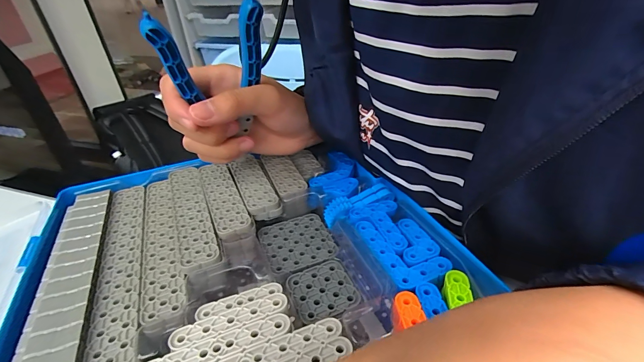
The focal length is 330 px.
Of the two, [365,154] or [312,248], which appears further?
[365,154]

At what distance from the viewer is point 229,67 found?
0.818 ft

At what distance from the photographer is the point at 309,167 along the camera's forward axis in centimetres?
31.5

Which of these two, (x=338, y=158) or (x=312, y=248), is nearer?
(x=312, y=248)

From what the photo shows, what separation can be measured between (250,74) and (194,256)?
0.129 meters

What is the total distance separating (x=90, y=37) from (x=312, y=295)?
146.6 centimetres

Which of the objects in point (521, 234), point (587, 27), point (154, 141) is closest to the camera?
point (587, 27)

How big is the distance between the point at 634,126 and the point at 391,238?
13.4 centimetres

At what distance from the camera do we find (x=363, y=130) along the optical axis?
0.259 metres

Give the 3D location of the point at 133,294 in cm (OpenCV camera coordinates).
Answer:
(-11.5, 6.9, 20.2)

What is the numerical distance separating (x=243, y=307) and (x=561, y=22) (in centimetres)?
19.2

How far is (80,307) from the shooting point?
0.188 m

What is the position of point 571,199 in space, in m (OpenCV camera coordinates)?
(0.117, 0.009, 0.156)

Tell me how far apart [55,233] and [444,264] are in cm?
27.9

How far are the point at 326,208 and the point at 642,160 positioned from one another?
0.181m

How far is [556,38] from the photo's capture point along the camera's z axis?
0.121 metres

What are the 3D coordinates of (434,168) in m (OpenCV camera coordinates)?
(0.072, -0.008, 0.214)

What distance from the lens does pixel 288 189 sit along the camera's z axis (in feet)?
0.909

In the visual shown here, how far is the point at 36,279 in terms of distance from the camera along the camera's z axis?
0.693 ft

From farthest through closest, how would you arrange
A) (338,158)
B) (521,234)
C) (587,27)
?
(338,158) > (521,234) > (587,27)

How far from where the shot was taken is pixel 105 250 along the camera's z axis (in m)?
0.233

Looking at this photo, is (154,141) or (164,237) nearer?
(164,237)

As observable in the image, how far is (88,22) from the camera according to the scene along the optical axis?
1215mm
